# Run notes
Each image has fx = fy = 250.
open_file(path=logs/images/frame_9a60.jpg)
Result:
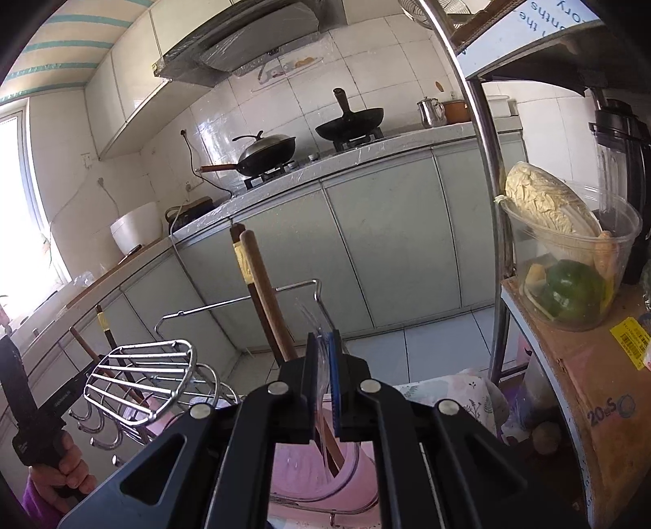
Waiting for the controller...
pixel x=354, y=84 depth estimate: 41.2 inches
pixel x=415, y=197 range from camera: 30.7 inches
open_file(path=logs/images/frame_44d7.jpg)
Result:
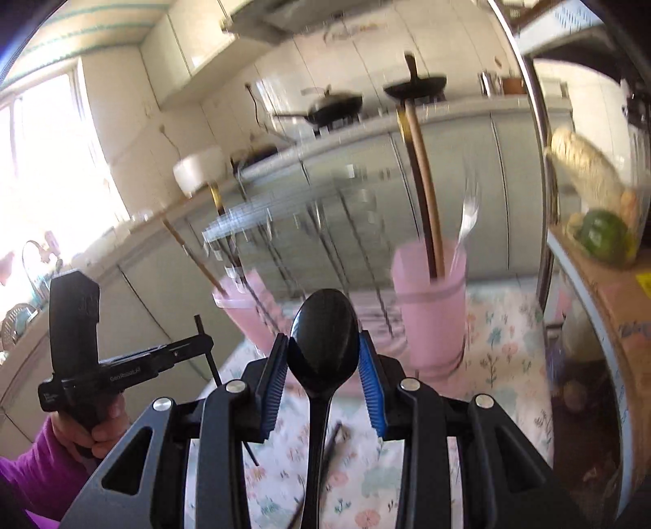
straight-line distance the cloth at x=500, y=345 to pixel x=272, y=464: 12.3 inches
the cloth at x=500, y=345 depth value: 9.8 inches
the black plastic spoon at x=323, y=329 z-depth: 4.6 inches
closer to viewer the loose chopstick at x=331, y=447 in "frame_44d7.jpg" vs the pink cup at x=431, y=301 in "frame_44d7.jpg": the pink cup
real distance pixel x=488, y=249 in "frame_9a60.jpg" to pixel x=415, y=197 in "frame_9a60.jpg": 14.4 inches
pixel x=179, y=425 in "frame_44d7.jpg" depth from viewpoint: 2.4 inches
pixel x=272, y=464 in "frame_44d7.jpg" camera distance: 9.1 inches
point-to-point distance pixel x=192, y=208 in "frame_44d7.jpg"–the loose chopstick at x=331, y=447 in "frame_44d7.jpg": 39.5 inches
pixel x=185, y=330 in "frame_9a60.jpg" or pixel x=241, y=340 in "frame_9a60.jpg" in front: pixel x=185, y=330 in "frame_9a60.jpg"
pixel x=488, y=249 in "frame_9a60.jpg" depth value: 32.1 inches
